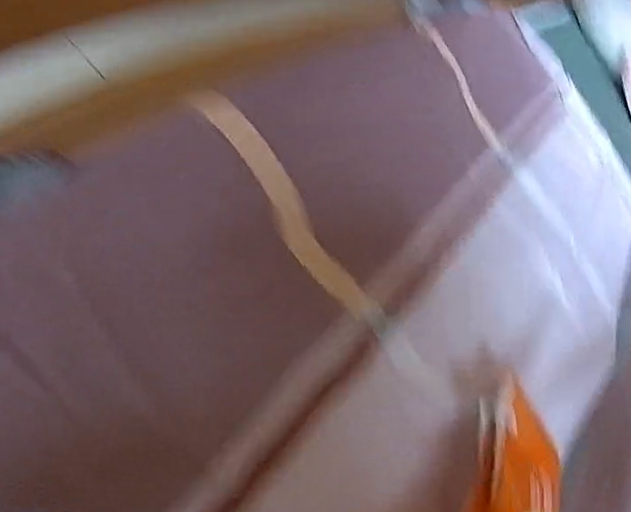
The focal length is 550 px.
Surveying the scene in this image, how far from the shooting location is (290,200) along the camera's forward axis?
8.66 inches

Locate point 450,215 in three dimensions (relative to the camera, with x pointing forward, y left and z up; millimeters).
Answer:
(291, -72, 24)

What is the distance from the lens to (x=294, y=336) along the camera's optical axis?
20.1cm

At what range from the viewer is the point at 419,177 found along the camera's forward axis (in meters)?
0.29

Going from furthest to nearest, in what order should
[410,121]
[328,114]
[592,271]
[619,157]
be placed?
[619,157]
[592,271]
[410,121]
[328,114]

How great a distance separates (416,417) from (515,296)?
0.381 feet

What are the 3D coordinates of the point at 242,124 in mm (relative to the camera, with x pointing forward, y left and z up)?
(213, 28, 53)

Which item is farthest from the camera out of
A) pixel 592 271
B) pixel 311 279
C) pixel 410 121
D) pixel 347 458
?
pixel 592 271

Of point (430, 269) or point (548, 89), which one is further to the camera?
point (548, 89)

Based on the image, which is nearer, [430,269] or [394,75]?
[430,269]

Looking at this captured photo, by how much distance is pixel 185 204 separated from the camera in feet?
0.61

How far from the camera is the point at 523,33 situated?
48.3 centimetres

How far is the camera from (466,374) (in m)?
0.25

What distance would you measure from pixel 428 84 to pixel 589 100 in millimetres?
361

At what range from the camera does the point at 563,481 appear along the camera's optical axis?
266 millimetres

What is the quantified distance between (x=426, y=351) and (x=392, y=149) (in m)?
0.10

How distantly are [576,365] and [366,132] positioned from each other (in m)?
0.19

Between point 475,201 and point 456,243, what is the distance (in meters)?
0.04

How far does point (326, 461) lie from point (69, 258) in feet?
0.37

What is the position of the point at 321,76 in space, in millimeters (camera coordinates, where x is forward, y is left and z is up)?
(256, -4, 88)

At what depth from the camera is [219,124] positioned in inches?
8.09

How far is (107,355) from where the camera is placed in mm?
153

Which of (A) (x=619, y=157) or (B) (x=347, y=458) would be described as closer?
(B) (x=347, y=458)
